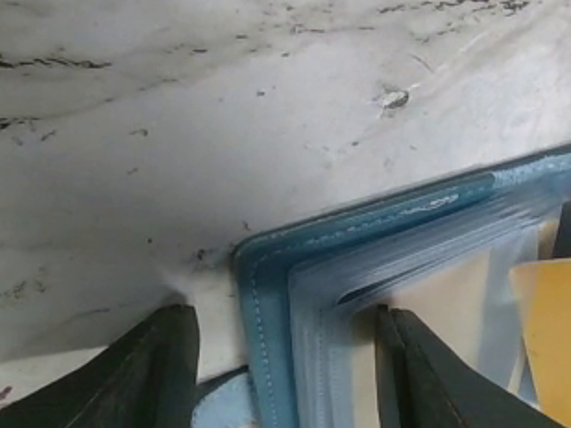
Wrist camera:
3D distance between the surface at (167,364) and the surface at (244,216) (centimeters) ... 3
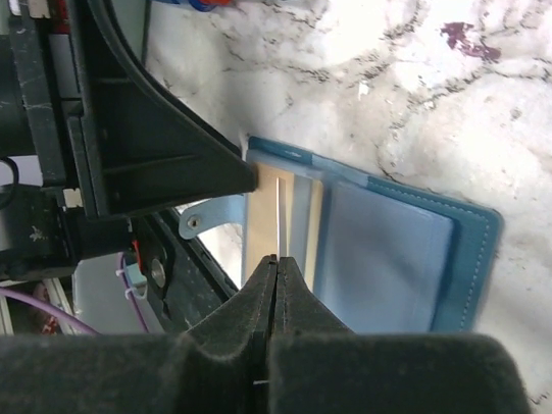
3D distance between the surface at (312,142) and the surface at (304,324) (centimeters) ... 14
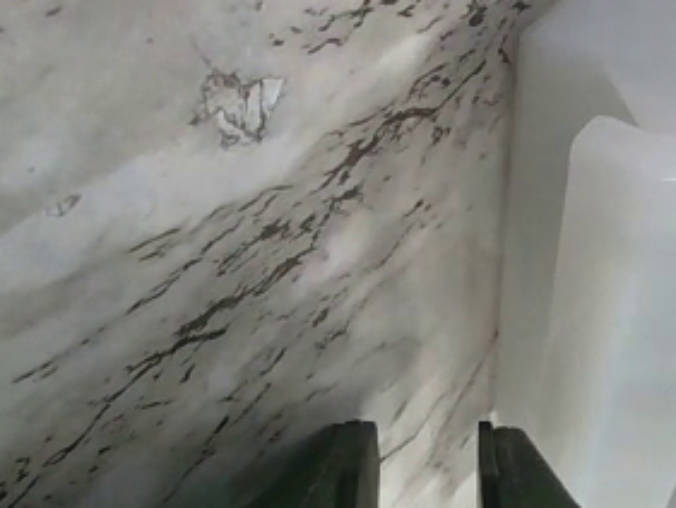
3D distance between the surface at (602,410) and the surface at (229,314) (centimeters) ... 6
